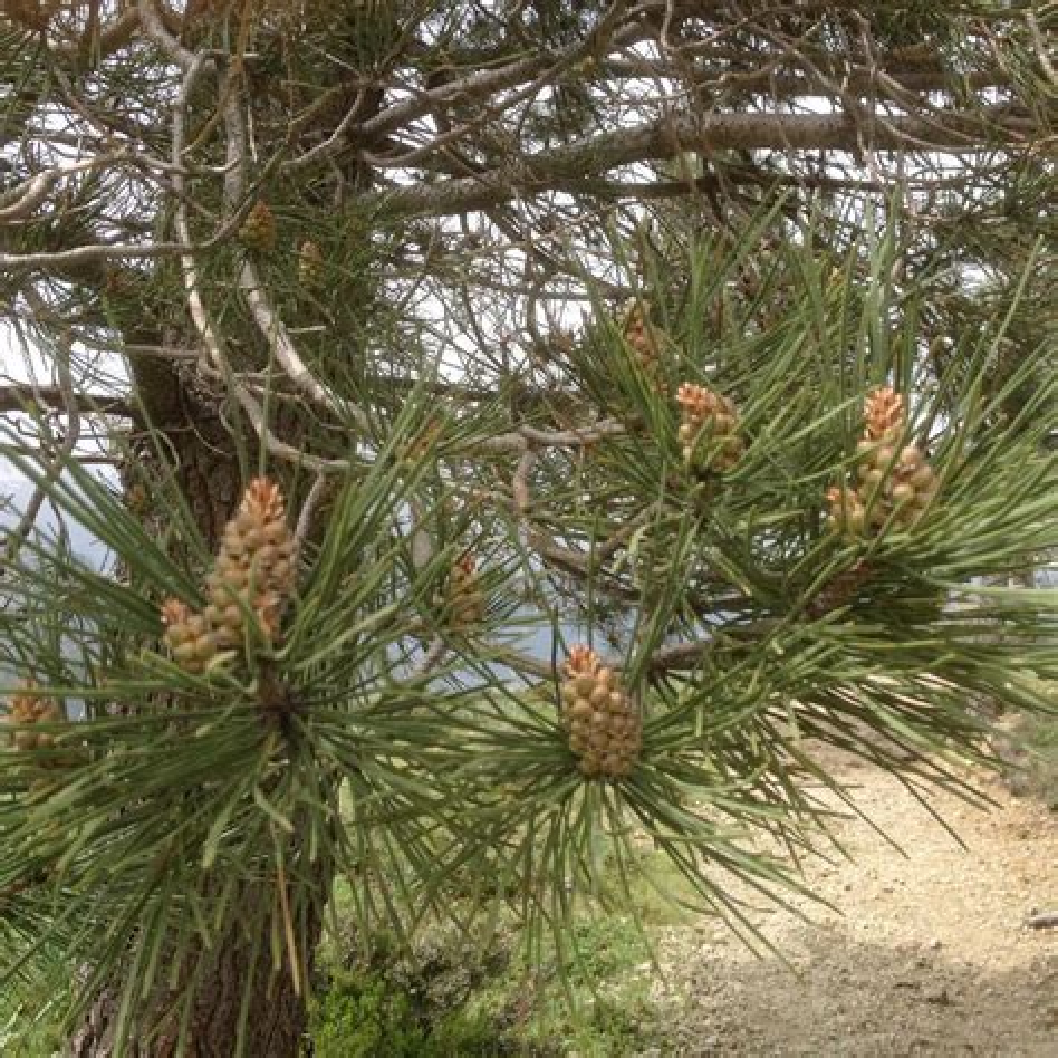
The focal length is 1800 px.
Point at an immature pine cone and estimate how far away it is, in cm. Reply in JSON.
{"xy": [251, 565], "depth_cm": 63.6}
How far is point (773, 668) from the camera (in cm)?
71.4
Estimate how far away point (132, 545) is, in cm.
66.0
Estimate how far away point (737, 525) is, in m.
0.77
